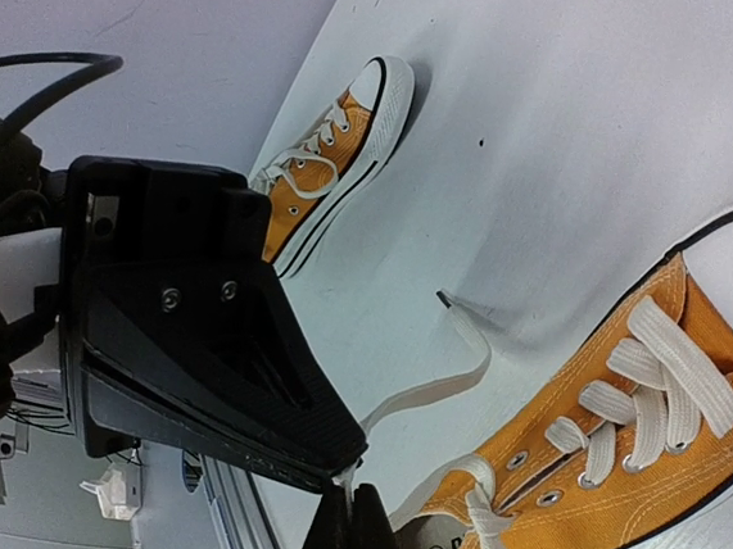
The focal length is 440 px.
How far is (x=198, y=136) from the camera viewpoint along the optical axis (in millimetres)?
612

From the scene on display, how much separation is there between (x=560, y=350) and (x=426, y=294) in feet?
0.345

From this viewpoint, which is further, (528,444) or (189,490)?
(189,490)

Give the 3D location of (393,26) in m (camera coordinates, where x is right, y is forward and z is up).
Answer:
(0.030, 0.418, 0.263)

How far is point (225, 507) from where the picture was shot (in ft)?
1.369

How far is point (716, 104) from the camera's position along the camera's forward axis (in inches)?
6.05

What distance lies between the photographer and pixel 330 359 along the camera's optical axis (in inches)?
13.91

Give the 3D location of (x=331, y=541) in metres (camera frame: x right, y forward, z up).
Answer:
(-0.006, 0.069, -0.048)

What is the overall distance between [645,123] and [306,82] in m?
0.487

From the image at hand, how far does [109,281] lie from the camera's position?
0.104 m

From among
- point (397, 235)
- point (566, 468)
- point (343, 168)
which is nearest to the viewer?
point (566, 468)

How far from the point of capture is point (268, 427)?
0.312 feet

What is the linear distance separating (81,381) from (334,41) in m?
0.547

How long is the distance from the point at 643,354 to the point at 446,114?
245 mm

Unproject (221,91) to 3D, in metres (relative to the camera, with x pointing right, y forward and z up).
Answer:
(-0.214, 0.596, 0.273)

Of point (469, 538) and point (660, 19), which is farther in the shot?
point (660, 19)

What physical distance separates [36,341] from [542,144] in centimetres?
25.9

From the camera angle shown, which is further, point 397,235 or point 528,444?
point 397,235

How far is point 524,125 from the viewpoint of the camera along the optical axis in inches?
9.91

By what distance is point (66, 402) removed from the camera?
131 millimetres

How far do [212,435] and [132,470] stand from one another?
857mm

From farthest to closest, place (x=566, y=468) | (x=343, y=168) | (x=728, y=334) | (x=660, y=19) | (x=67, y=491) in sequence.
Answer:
(x=67, y=491), (x=343, y=168), (x=660, y=19), (x=566, y=468), (x=728, y=334)

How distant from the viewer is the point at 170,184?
0.412 ft
